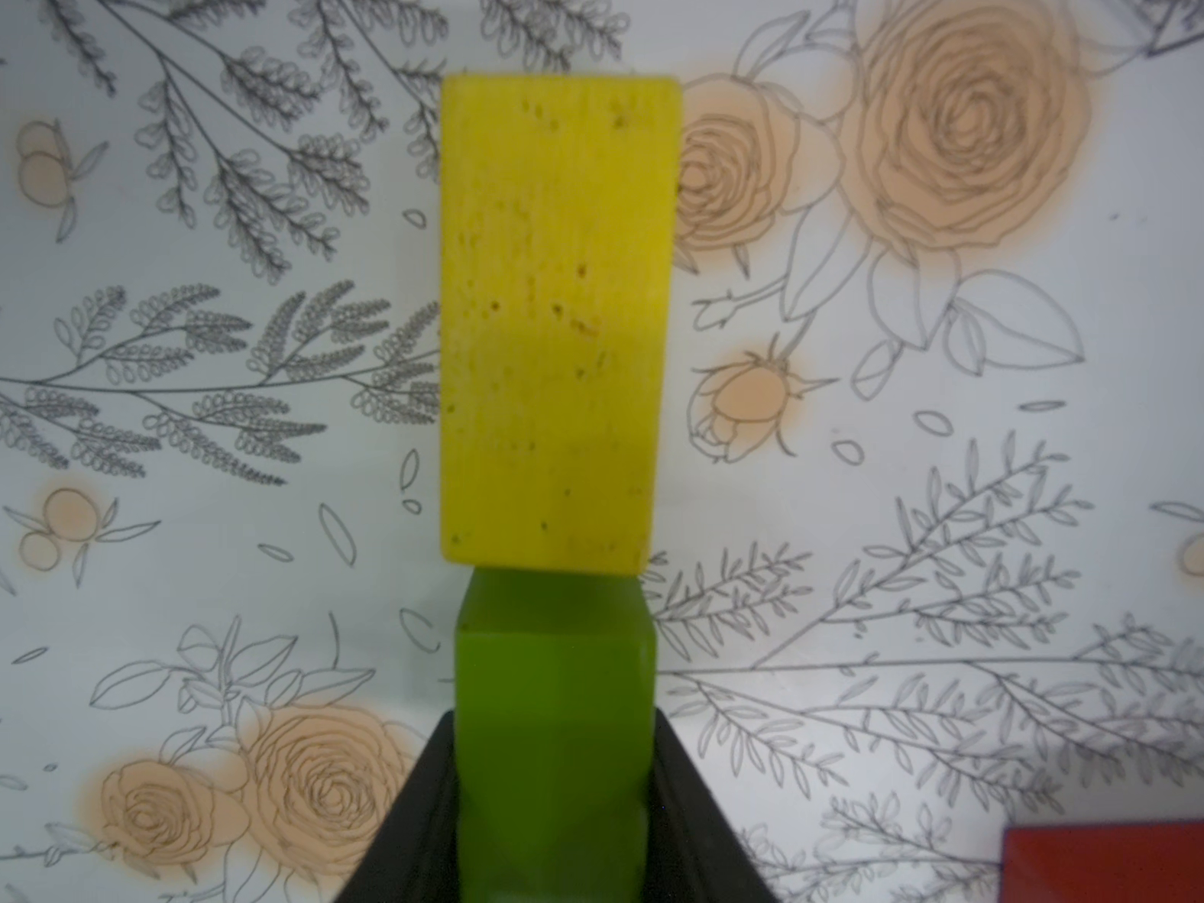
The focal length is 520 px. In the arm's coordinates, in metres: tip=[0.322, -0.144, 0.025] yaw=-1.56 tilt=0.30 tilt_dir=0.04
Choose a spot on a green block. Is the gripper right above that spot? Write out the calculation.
Green block: pixel (554, 637)
Going straight down, the gripper lands at: (544, 732)
Gap right in the image ≈ 0.001 m
Gap up in the image ≈ 0.026 m
Image right, in the arm's axes = (cos(yaw), sin(yaw)) = (cos(-1.56), sin(-1.56)) = (0.011, -1.000)
Image up, in the arm's axes = (-sin(yaw), cos(yaw)) = (1.000, 0.011)
Move = gap right · image right + gap up · image up = 0.001 · (0.011, -1.000) + 0.026 · (1.000, 0.011) = (0.026, -0.001) m
New position = tip + move = (0.322, -0.144) + (0.026, -0.001) = (0.348, -0.145) m
Distance to move = √(0.026² + (-0.001)²) = 0.026 m
Lined up (within 0.02 m)? 0.026 ≥ 0.02, so no
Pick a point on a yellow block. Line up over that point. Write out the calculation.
Yellow block: pixel (559, 175)
Going straight down, the gripper lands at: (544, 732)
Gap right in the image ≈ 0.002 m
Gap up in the image ≈ 0.085 m
Image right, in the arm's axes = (cos(yaw), sin(yaw)) = (cos(-1.56), sin(-1.56)) = (0.011, -1.000)
Image up, in the arm's axes = (-sin(yaw), cos(yaw)) = (1.000, 0.011)
Move = gap right · image right + gap up · image up = 0.002 · (0.011, -1.000) + 0.085 · (1.000, 0.011) = (0.085, -0.001) m
New position = tip + move = (0.322, -0.144) + (0.085, -0.001) = (0.407, -0.145) m
Distance to move = √(0.085² + (-0.001)²) = 0.085 m
Lined up before the move (within 0.02 m)? 0.085 ≥ 0.02, so no
